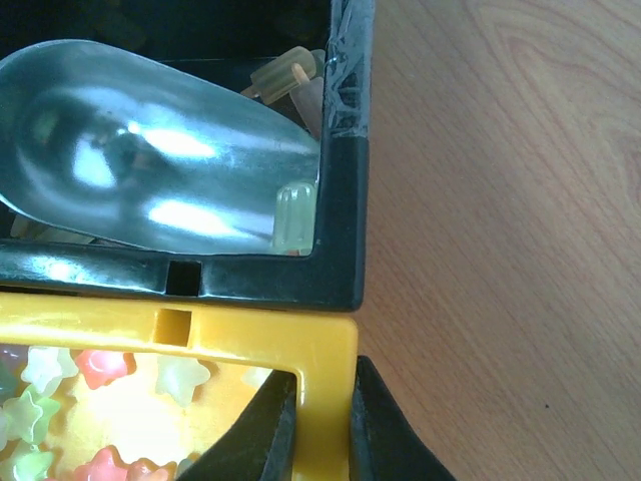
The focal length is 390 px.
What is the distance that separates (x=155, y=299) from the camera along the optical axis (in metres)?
0.08

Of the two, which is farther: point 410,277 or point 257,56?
point 257,56

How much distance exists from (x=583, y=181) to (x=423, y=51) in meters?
0.08

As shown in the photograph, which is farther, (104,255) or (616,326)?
(616,326)

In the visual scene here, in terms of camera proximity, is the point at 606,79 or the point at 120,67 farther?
the point at 606,79

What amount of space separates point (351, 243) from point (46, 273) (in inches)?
2.42

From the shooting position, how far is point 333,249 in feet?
0.24

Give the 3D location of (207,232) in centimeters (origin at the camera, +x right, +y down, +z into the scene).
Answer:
(-3.5, -0.2, 12.0)

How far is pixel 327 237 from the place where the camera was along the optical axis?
73mm

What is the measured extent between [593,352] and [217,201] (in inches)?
5.41

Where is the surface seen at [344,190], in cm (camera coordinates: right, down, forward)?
(0.4, -0.9, 7.4)

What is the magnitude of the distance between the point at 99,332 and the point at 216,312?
2.4cm

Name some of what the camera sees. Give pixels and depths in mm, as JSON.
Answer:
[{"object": "yellow bin", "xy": [250, 336], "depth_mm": 74}, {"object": "scoop", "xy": [140, 165], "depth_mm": 121}]

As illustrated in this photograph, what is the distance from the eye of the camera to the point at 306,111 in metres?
0.15

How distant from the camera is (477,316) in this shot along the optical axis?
143 millimetres

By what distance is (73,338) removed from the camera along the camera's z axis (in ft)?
0.26

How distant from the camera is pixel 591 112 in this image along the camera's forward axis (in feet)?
0.50

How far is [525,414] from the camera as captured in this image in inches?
5.30
